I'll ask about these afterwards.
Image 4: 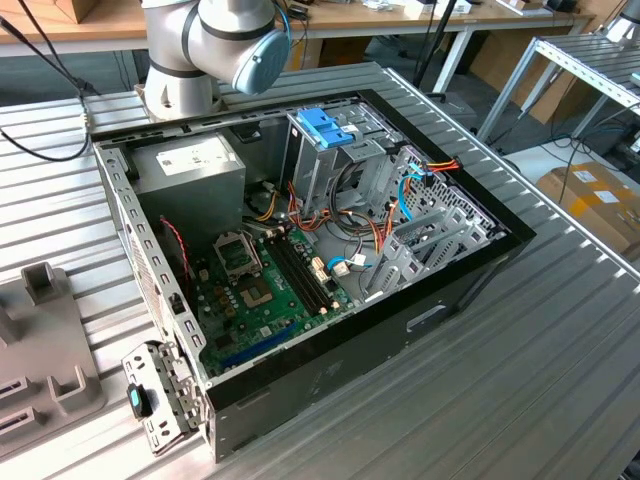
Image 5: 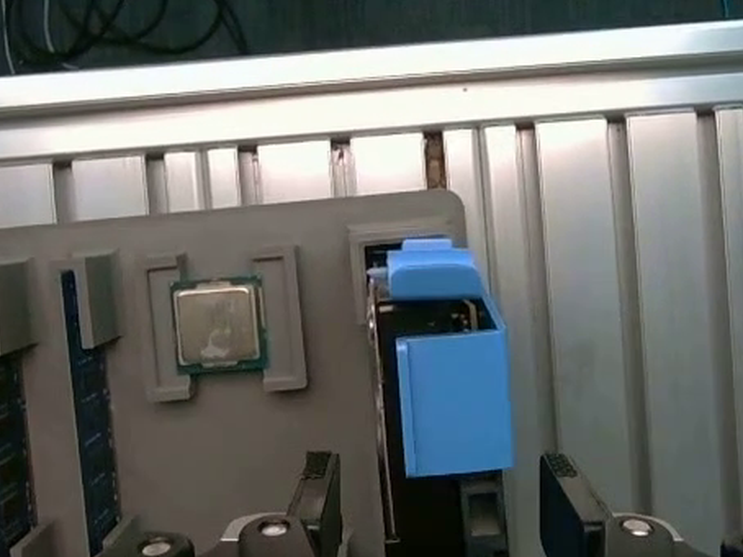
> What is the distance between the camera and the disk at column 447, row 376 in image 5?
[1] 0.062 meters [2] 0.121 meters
2
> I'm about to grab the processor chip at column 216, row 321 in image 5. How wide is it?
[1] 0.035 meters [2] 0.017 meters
1
